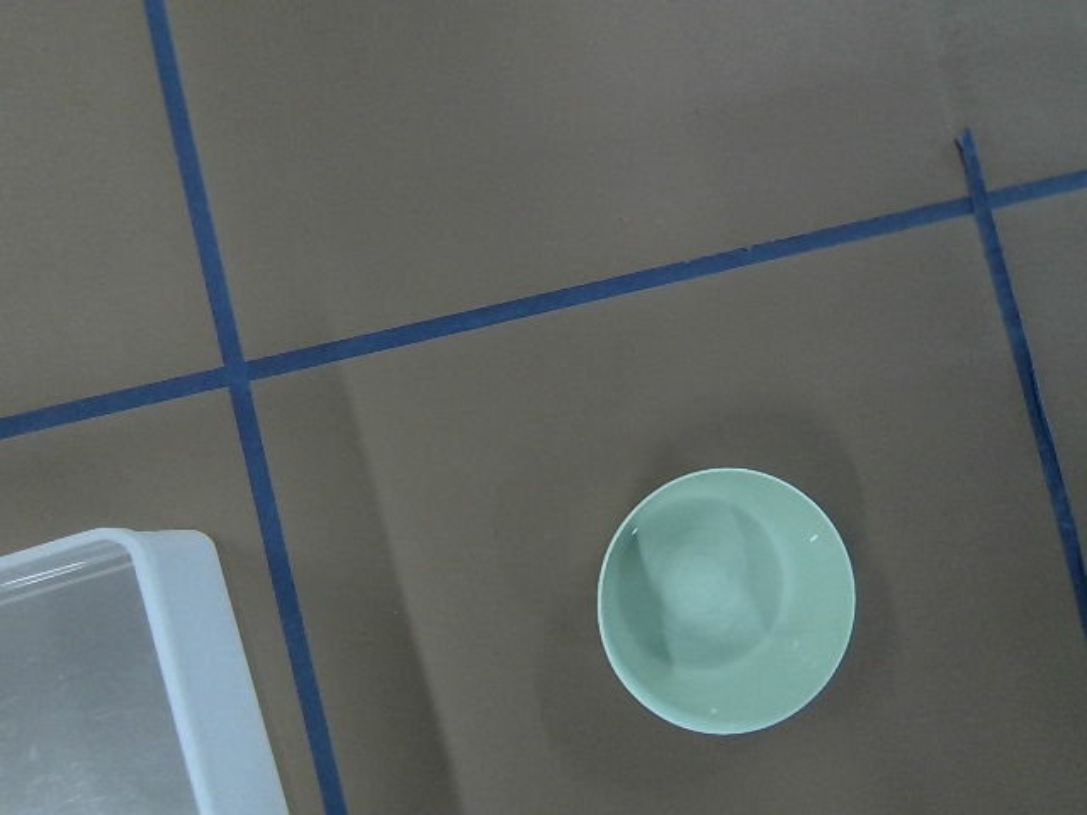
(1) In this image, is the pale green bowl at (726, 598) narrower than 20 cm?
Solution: Yes
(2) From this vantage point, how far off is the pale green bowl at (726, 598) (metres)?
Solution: Around 0.400 m
